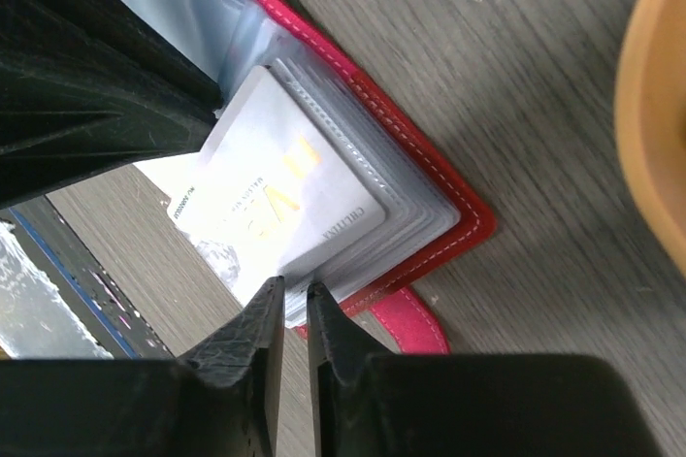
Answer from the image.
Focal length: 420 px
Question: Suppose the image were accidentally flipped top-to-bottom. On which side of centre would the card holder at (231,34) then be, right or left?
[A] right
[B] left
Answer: B

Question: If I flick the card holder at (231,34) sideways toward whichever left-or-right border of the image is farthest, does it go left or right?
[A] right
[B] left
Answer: A

